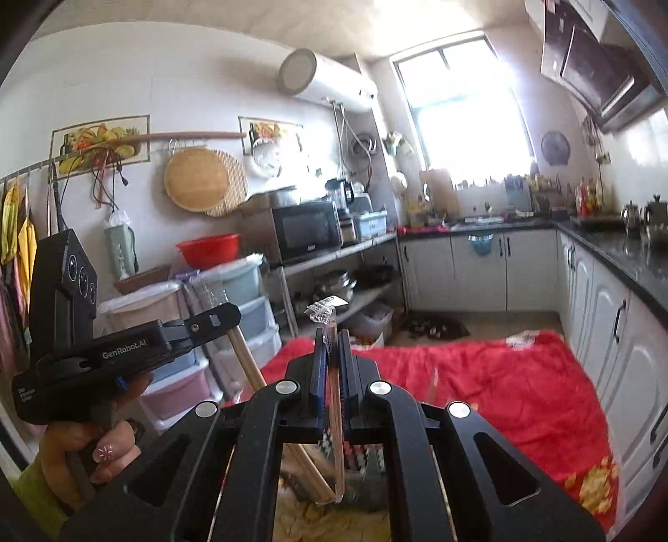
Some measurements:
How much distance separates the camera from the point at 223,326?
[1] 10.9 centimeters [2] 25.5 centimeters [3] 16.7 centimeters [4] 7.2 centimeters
3
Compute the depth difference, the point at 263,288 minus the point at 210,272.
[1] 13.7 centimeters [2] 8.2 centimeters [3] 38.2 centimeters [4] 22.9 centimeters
4
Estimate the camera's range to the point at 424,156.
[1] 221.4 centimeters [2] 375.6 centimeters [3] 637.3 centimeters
1
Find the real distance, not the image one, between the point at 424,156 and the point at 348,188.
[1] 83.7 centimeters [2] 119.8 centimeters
2
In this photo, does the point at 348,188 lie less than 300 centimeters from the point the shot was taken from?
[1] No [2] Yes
2
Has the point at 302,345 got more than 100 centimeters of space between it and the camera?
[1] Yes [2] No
2
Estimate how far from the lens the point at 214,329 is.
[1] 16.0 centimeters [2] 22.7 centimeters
1
